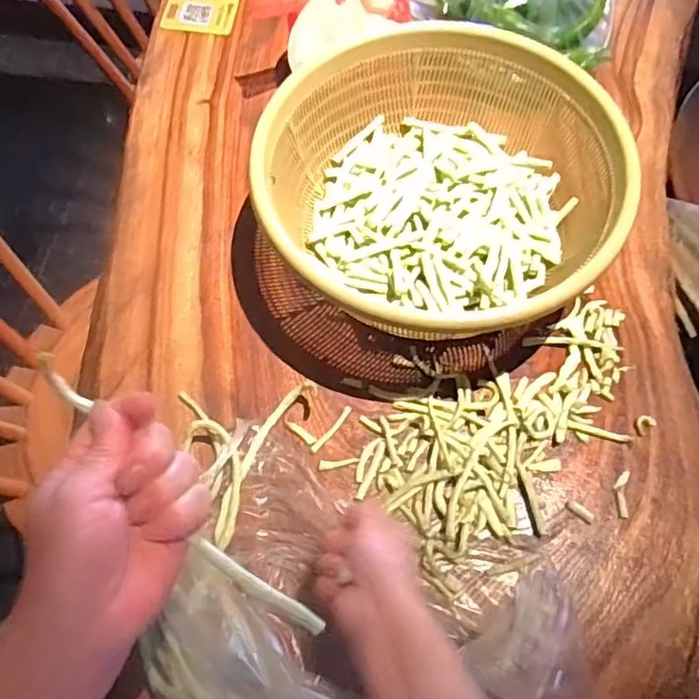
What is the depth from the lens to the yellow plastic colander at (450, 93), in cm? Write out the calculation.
Edges: (247, 179), (640, 179)
Actual size parallel to the image plane ~ 36.8 cm
Size in pixels = 640 - 247 = 393 px
Focal length ~ 610 px
Distance = focal length * actual size / size in pixels = 610 * 36.8 / 393 = 57.1 cm
